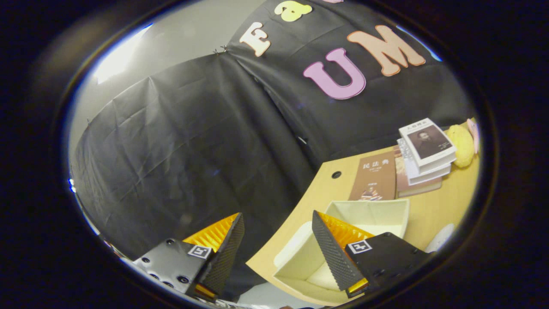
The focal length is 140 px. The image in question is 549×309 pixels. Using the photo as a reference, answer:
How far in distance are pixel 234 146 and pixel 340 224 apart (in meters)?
0.748

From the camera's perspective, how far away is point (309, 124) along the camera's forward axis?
92.0cm

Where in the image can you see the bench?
(433,210)

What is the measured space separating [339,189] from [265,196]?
439 mm

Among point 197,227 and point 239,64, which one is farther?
point 239,64

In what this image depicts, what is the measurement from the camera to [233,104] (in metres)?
0.801

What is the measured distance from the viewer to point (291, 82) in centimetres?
78.4

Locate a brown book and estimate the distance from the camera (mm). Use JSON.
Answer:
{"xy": [375, 176], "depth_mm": 430}

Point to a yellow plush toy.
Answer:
[462, 145]

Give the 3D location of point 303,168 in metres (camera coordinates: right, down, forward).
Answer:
(0.181, 0.063, 0.958)

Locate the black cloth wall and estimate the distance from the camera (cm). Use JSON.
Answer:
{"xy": [180, 150], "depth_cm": 60.7}

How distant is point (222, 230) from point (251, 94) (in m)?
0.973

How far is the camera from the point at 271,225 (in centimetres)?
80.8

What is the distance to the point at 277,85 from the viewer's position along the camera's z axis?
85.3cm

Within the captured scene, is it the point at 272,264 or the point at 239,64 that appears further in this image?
the point at 239,64

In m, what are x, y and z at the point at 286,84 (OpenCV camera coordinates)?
(0.058, -0.580, 0.814)

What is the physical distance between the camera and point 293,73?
2.373 feet

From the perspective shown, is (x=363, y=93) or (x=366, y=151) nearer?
(x=363, y=93)

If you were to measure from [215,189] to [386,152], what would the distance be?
85.5cm

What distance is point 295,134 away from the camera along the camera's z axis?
99.0 centimetres

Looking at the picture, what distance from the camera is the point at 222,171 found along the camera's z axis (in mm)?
714
